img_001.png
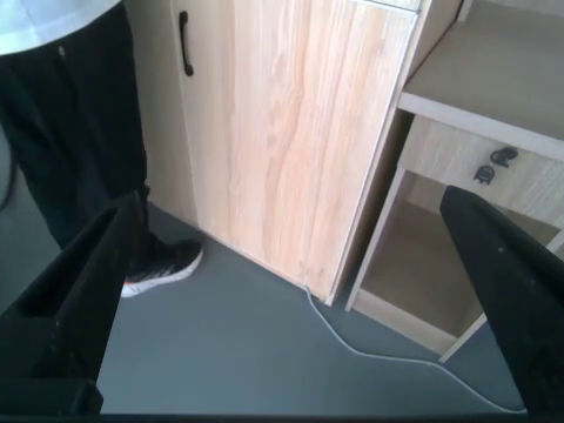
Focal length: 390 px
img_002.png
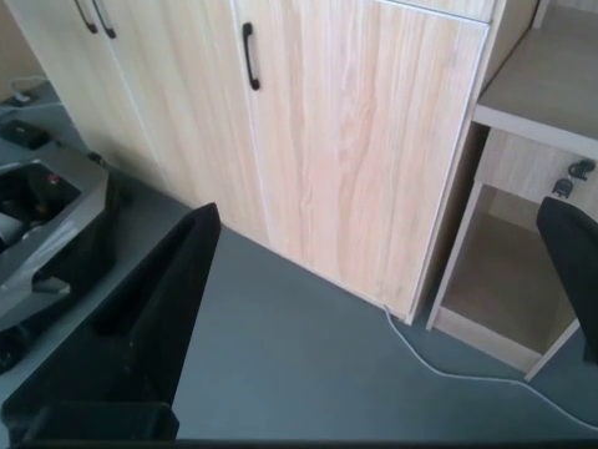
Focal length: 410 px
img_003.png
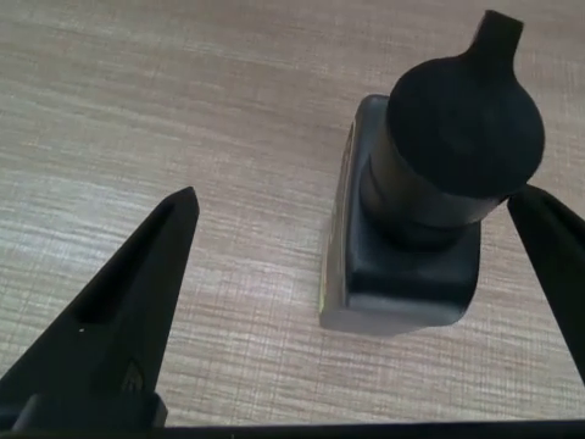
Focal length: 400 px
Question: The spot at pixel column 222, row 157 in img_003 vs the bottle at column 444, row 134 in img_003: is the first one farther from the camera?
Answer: yes

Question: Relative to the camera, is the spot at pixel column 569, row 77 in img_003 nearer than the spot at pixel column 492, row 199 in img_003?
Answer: no

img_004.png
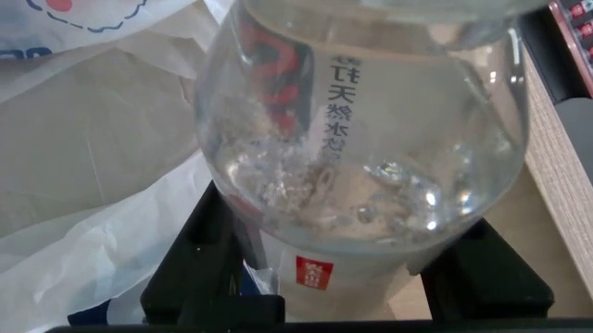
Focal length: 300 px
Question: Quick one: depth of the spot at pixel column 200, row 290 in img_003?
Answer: 19.2 cm

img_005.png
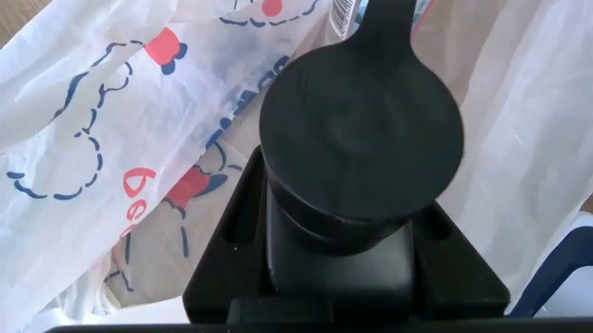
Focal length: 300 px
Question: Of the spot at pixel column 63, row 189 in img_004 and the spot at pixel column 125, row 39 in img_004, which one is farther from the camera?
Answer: the spot at pixel column 125, row 39 in img_004

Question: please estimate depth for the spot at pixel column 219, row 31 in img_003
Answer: 24.5 cm

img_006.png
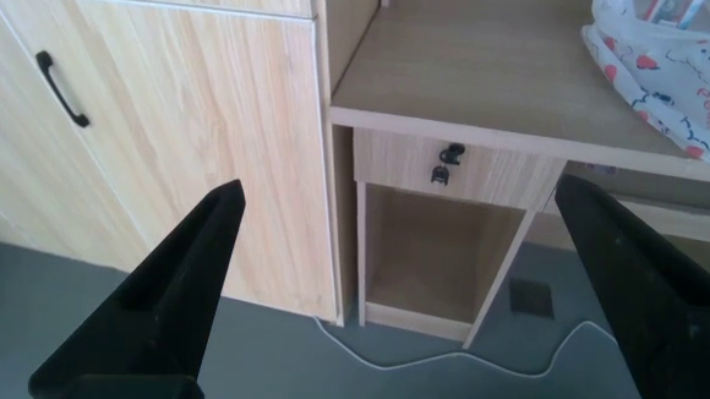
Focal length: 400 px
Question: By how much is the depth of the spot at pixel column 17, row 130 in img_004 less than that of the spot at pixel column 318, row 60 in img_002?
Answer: 51.8 cm

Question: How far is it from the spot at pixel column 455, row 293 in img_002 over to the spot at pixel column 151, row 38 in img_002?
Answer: 92.0 cm

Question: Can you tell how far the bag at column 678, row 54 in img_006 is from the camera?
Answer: 48.7 cm

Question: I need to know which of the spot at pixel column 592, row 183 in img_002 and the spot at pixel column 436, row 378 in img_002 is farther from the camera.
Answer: the spot at pixel column 436, row 378 in img_002

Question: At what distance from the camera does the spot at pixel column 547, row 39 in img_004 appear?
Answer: 143.2 cm

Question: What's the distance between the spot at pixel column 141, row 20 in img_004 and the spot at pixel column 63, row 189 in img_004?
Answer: 13.3 cm

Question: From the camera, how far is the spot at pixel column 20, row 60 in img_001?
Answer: 54.4 cm

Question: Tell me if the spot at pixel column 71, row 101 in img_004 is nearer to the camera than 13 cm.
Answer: no

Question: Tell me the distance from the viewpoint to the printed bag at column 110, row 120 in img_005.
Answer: 12.9 cm

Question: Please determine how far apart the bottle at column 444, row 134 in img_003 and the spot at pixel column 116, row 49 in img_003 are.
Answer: 22.9 cm

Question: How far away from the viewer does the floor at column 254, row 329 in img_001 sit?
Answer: 104.7 cm

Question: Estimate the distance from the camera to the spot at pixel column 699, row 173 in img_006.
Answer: 48.9 cm

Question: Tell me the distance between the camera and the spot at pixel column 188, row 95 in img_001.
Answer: 83.3 cm

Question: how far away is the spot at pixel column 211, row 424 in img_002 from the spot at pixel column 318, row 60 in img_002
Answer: 81.7 cm

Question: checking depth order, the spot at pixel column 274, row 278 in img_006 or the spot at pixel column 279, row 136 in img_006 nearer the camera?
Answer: the spot at pixel column 279, row 136 in img_006

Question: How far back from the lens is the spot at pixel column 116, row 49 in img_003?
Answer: 23.9 cm

